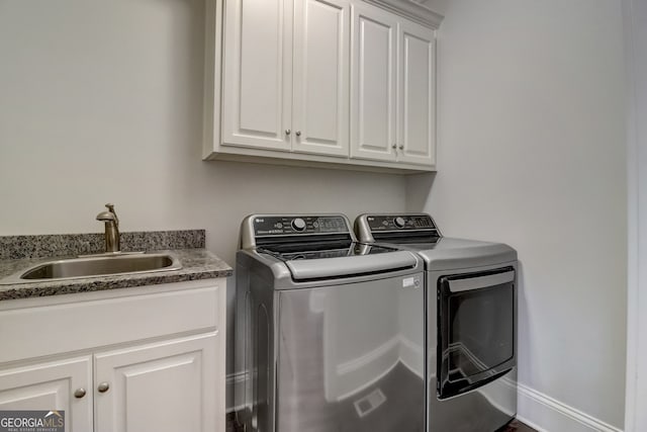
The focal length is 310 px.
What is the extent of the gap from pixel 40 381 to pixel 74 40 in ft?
4.73

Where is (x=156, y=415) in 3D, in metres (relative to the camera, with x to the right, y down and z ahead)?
(-0.57, 0.67, 1.05)

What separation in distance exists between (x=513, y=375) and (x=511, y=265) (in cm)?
58

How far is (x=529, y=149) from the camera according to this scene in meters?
1.65

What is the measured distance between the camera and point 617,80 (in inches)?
52.4

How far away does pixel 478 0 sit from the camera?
6.22ft

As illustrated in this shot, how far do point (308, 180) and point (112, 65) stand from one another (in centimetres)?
118

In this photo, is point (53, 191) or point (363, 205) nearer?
point (53, 191)

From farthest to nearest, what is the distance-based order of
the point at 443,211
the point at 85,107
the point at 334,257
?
the point at 443,211
the point at 85,107
the point at 334,257

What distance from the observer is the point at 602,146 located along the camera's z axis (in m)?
1.38

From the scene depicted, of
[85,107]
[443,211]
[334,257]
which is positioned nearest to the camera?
[334,257]

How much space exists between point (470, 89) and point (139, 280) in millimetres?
2040

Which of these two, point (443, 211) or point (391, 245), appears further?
point (443, 211)

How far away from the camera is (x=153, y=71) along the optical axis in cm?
161

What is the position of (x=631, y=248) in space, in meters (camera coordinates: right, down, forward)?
(1.25, 0.13, 1.26)

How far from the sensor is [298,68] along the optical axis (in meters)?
1.61

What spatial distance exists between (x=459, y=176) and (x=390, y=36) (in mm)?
969

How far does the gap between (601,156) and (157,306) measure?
1.92m

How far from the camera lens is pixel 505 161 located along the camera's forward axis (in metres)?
1.75

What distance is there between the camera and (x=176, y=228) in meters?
1.67

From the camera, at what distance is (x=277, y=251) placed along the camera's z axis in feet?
4.89

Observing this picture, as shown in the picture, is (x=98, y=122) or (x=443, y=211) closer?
(x=98, y=122)

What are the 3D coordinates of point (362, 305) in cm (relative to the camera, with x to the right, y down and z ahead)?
(15, 34, 118)
